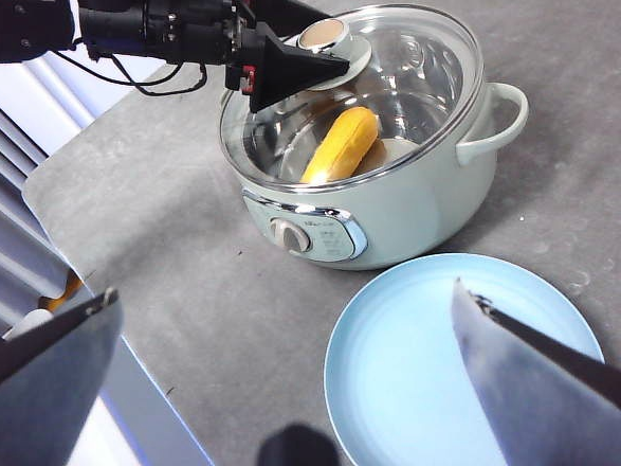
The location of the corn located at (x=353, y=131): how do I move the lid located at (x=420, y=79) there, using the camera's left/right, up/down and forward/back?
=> 6.7 centimetres left / 5.3 centimetres down / 0.9 centimetres back.
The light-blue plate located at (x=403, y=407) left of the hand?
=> No.
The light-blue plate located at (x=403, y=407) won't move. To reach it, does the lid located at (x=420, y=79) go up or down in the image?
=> Down.
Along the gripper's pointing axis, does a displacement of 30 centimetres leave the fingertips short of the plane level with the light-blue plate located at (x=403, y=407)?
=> No.
